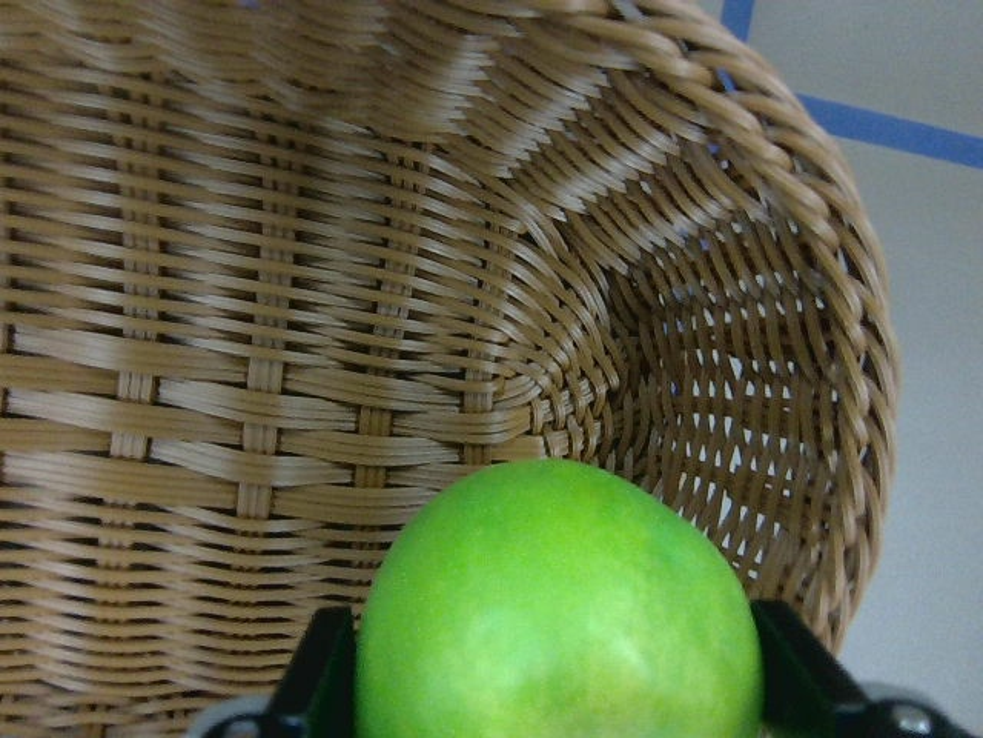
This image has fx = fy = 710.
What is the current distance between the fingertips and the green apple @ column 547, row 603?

The fingertips are 3 cm from the green apple @ column 547, row 603.

